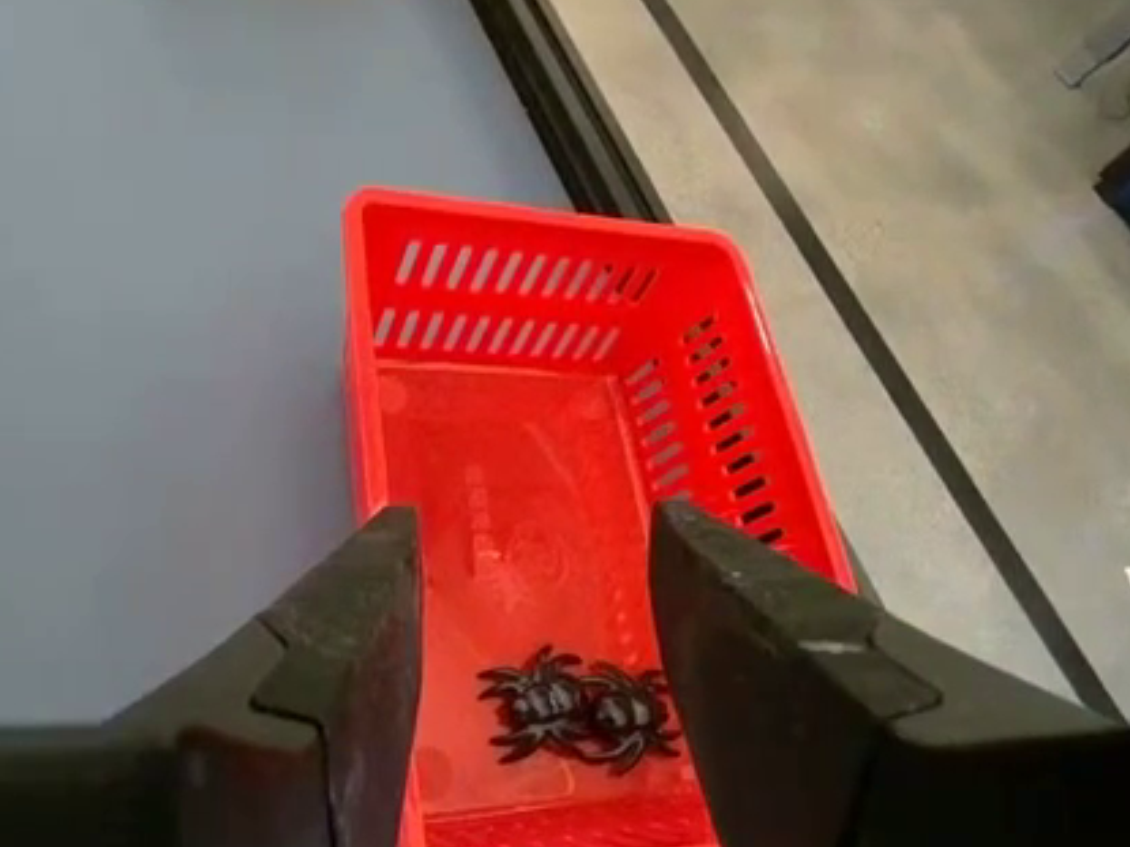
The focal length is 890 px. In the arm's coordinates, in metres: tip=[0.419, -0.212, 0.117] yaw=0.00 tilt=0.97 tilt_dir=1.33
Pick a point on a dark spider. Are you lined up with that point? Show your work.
Dark spider: at (543, 709)
Going straight down, the gripper lands at: (331, 749)
Gap right in the picture ≈ 0.051 m
Gap up in the picture ≈ 0.012 m
Picture right, in the arm's axes = (cos(yaw), sin(yaw)) = (cos(0.00), sin(0.00)) = (1.000, 0.000)
Picture up, in the arm's axes = (-sin(yaw), cos(yaw)) = (0.000, 1.000)
Move = gap right × picture right + gap up × picture up = 0.051 × (1.000, 0.000) + 0.012 × (0.000, 1.000) = (0.051, 0.012) m
New position = tip + move = (0.419, -0.212) + (0.051, 0.012) = (0.470, -0.200) m
Length of the move = √(0.051² + 0.012²) = 0.052 m
Lined up (within 0.02 m)? 0.052 ≥ 0.02, so no
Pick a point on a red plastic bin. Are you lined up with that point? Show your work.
Red plastic bin: at (567, 390)
Going straight down, the gripper lands at: (331, 749)
Gap right in the picture ≈ 0.064 m
Gap up in the picture ≈ 0.108 m
Picture right, in the arm's axes = (cos(yaw), sin(yaw)) = (cos(0.00), sin(0.00)) = (1.000, 0.000)
Picture up, in the arm's axes = (-sin(yaw), cos(yaw)) = (0.000, 1.000)
Move = gap right × picture right + gap up × picture up = 0.064 × (1.000, 0.000) + 0.108 × (0.000, 1.000) = (0.064, 0.108) m
New position = tip + move = (0.419, -0.212) + (0.064, 0.108) = (0.483, -0.104) m
Length of the move = √(0.064² + 0.108²) = 0.126 m
Lined up (within 0.02 m)? 0.126 ≥ 0.02, so no
